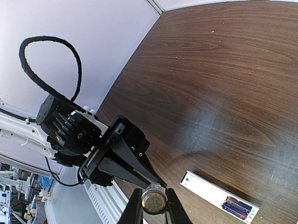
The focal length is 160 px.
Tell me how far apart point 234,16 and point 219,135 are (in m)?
0.373

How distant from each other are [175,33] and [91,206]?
674 mm

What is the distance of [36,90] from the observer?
0.512 m

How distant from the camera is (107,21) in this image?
607mm

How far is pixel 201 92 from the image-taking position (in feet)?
1.175

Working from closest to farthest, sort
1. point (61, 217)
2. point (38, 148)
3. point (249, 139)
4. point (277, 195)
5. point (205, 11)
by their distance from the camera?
point (277, 195)
point (249, 139)
point (38, 148)
point (205, 11)
point (61, 217)

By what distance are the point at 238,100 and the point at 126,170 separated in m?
0.253

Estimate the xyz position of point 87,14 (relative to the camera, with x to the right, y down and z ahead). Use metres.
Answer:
(-0.270, -0.403, 0.545)

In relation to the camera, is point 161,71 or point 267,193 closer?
point 267,193

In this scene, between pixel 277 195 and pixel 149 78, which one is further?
pixel 149 78

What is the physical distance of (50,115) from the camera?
0.644ft

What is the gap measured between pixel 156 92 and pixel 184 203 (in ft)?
1.002

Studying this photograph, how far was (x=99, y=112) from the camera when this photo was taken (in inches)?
25.28

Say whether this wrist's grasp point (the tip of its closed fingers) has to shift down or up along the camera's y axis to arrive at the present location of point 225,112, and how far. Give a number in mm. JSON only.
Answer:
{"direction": "up", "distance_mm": 52}

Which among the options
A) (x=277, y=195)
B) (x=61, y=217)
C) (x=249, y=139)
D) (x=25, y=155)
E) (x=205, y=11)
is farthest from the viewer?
(x=25, y=155)

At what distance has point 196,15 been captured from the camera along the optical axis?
50.1 cm

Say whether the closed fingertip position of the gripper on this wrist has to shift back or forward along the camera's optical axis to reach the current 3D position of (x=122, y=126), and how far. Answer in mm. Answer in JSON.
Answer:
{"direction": "forward", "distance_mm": 121}

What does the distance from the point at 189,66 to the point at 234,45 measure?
0.449ft

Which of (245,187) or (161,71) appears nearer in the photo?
(245,187)

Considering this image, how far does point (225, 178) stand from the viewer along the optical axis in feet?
0.800

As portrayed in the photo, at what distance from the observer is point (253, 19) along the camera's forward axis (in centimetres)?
33.0

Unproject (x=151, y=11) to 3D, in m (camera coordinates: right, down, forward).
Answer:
(-0.001, -0.522, 0.720)

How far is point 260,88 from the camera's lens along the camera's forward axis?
10.42 inches

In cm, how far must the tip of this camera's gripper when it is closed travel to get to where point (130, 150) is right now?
9.7

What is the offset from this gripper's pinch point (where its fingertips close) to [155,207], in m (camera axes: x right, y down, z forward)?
(0.001, -0.006, -0.022)

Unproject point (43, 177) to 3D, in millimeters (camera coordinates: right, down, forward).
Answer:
(-597, 365, 683)

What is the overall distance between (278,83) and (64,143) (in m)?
0.359
